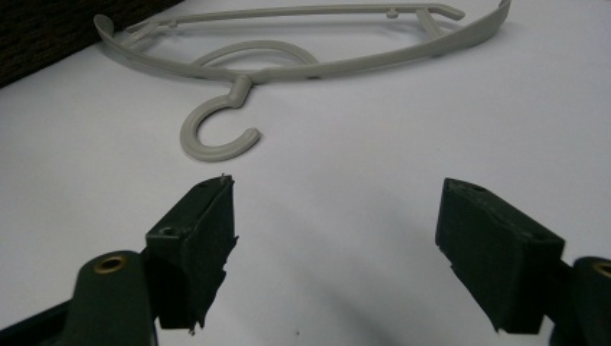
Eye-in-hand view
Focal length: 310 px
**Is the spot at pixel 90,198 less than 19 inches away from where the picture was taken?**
yes

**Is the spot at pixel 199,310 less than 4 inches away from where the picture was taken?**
yes

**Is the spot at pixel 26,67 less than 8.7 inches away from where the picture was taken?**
no

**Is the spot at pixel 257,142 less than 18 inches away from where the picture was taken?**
yes

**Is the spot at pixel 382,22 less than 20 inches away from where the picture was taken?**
yes

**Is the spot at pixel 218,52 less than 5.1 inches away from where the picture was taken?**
no

